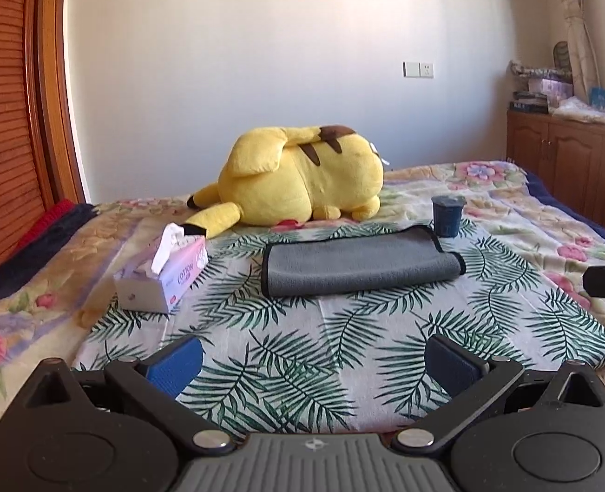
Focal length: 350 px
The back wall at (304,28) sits 1.51 m from the camera.
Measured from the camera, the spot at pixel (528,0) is 1.39 m away.
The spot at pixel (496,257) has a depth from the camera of 0.53 m.
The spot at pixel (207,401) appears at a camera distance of 0.30 m.
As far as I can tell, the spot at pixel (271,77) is 1.61 m from the camera.
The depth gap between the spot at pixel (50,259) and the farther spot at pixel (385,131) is 1.14 m.
